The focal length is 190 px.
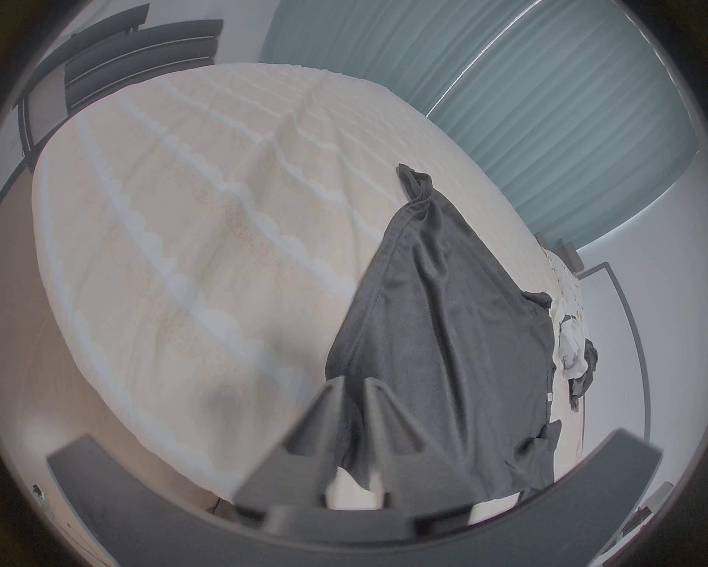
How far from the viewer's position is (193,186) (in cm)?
11.6

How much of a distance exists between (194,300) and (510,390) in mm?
364

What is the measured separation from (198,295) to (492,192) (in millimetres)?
1055

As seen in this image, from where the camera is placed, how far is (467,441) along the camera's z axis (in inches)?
5.20

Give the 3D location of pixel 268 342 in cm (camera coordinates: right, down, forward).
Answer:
(-5.2, 3.6, 10.8)

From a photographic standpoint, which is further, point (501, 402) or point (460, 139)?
point (460, 139)

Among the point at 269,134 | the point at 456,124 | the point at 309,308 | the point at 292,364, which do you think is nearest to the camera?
the point at 292,364

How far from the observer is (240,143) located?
15.4 centimetres

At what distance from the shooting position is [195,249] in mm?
103

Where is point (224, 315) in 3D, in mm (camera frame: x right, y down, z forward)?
(-77, 19, 101)

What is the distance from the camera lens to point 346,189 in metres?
0.197

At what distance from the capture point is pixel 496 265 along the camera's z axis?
311mm

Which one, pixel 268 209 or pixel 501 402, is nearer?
pixel 268 209

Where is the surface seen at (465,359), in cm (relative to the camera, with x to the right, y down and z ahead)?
(11.8, 8.0, 17.5)

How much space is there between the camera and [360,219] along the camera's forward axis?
18.8 cm

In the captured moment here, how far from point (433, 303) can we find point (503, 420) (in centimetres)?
19.5

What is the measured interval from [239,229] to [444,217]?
0.909 ft

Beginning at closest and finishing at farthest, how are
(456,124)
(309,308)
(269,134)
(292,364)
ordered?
(292,364) < (309,308) < (269,134) < (456,124)

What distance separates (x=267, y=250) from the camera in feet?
0.429

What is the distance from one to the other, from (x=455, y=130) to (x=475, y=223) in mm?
1270

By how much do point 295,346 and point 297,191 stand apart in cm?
13.7

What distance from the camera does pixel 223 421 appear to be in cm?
7.8

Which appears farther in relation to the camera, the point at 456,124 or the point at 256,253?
the point at 456,124
